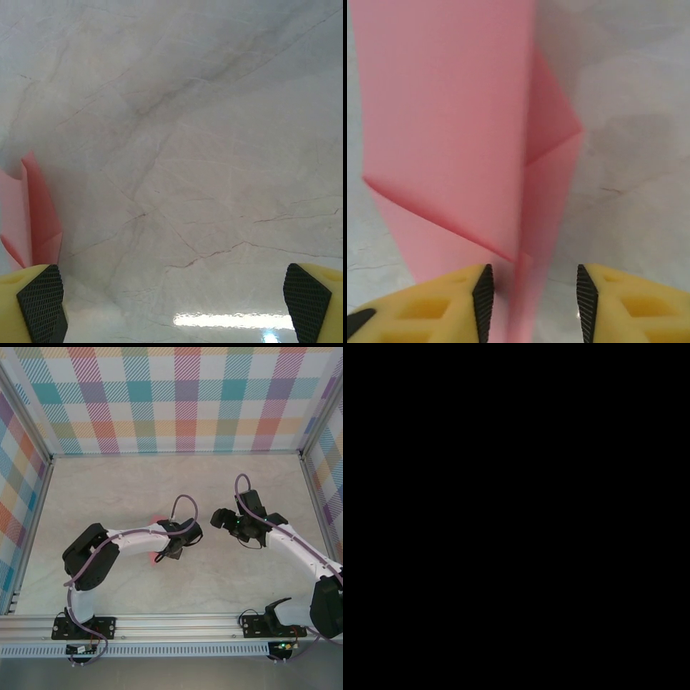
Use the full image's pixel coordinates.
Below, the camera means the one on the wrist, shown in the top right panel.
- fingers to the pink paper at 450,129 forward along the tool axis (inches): 1.8
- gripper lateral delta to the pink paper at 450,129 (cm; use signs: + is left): 3.5
